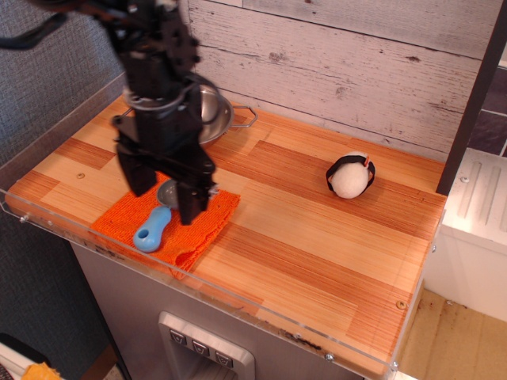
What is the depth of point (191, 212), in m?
0.373
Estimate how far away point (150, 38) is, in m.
0.313
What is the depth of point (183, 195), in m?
0.361
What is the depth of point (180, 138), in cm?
35.7
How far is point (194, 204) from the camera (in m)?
0.365
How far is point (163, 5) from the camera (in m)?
0.274
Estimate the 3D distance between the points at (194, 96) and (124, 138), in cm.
7.2
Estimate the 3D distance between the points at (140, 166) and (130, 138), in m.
0.028
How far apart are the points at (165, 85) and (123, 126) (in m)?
0.075
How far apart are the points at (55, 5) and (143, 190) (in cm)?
22.1
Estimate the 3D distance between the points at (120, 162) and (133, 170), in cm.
1.2
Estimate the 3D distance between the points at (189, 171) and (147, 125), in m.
0.045
